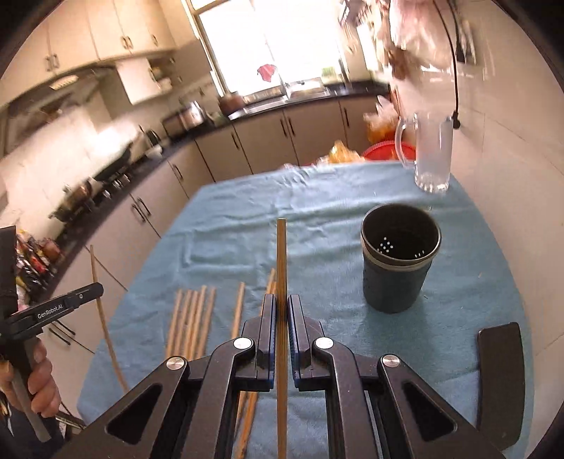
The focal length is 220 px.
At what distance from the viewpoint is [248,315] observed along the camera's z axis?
0.907 ft

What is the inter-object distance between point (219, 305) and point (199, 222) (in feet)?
0.834

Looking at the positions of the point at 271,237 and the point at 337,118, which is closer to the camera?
the point at 271,237

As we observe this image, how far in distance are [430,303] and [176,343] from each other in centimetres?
34.4

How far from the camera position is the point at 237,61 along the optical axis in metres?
1.432

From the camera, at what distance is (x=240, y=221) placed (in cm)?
44.0

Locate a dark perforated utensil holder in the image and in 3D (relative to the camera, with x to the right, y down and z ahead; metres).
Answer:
(400, 261), at (0.101, 0.014, 0.158)

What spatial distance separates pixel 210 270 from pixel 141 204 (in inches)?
38.40

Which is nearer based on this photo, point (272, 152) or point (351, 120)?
point (351, 120)

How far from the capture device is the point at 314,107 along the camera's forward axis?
3.785 feet

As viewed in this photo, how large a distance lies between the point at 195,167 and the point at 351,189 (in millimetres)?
1405

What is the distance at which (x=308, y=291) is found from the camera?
10.99 inches

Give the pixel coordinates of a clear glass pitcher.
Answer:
(430, 155)

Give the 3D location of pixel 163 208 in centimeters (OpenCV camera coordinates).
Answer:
(-70.9, -22.2, 119.4)

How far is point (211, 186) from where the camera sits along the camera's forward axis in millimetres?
625

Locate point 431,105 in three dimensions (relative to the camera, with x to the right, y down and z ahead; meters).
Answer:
(0.559, -0.506, 0.514)

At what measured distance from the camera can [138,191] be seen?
3.293 ft

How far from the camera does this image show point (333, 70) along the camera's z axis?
1.320m

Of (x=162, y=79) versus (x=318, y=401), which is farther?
(x=162, y=79)
